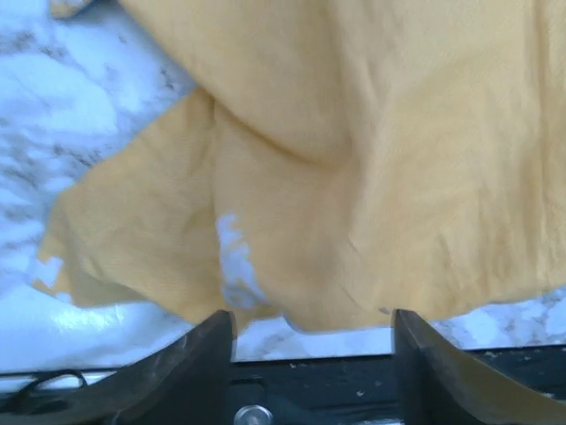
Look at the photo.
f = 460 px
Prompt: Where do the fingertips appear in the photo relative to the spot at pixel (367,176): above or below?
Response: Below.

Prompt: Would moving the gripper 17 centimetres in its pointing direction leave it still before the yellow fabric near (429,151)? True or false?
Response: False.

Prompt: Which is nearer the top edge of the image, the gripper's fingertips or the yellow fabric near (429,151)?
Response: The yellow fabric near (429,151).

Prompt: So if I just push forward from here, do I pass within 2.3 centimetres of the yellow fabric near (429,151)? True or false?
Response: False.

